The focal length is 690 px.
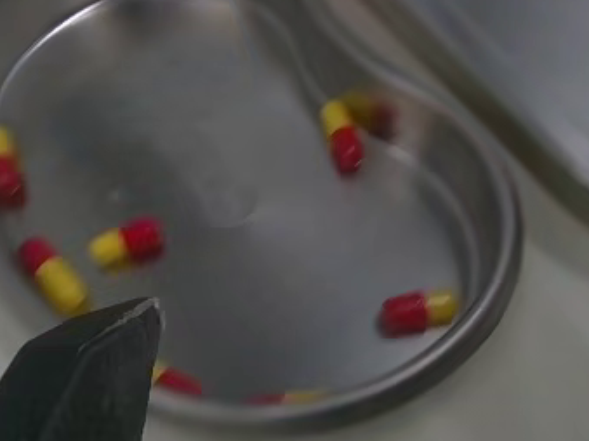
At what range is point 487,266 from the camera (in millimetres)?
163

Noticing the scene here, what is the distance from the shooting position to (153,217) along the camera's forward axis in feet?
0.611

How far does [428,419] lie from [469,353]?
0.018m

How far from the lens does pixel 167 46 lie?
21.8cm

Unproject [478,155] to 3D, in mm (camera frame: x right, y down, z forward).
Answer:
(46, -16, 171)

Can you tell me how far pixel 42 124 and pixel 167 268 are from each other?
64 mm

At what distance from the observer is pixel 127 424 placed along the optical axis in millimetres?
87

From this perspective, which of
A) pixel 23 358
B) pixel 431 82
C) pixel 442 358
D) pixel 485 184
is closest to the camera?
pixel 23 358

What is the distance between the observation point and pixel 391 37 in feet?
0.714

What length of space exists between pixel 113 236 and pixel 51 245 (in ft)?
0.054

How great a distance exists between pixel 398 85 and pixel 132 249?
8.3 cm

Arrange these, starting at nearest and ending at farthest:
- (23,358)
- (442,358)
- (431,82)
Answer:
(23,358) → (442,358) → (431,82)

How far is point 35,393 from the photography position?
6.9cm

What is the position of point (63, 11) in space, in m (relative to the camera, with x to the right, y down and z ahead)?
(-0.073, -0.067, 0.227)

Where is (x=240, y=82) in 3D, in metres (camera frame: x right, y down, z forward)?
(-0.016, -0.041, 0.207)

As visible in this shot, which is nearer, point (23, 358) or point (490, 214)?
point (23, 358)

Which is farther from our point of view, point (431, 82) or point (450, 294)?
point (431, 82)

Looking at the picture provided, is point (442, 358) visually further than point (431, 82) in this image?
No

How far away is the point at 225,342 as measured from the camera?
163mm

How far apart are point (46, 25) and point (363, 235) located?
0.126 metres

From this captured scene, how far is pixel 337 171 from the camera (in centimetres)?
18.7

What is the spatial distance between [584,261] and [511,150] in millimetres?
37

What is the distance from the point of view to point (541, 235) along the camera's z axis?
176mm
